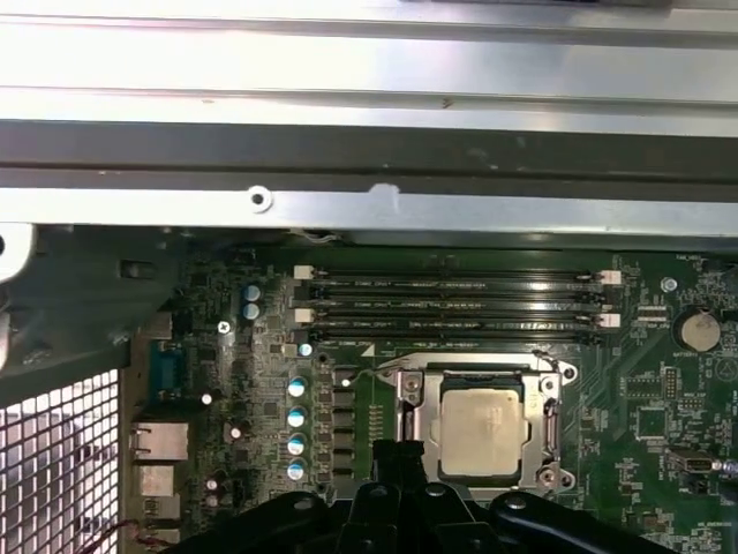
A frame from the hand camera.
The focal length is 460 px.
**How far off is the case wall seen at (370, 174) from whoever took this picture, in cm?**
approximately 8.3 centimeters

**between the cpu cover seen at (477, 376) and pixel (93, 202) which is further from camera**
the cpu cover seen at (477, 376)

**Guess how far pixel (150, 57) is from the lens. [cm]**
approximately 25.2 centimeters

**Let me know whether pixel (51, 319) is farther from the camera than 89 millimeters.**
yep

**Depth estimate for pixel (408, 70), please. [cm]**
approximately 25.7 centimeters

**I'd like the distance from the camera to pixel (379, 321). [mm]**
approximately 232 millimeters

